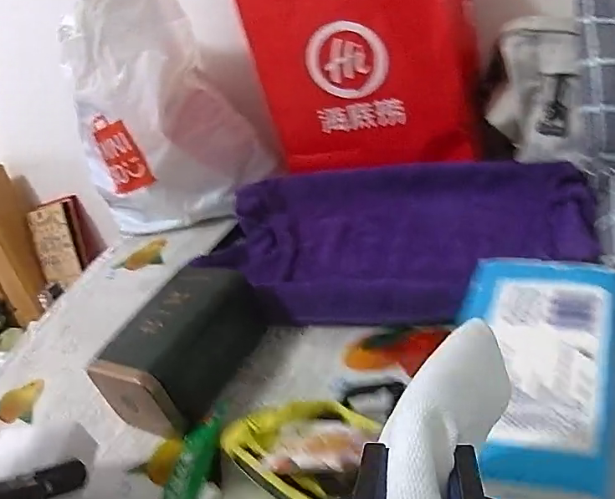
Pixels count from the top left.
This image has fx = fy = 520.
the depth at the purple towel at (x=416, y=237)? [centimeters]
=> About 46.7 centimeters.
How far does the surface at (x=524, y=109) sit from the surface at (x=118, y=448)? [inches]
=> About 19.1 inches.
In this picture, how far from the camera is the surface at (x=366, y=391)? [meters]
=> About 0.306 meters.
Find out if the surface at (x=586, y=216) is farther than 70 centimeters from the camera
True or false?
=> False.
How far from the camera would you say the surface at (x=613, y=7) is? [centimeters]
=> About 36.2 centimeters.
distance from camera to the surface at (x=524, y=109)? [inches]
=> About 19.0 inches.
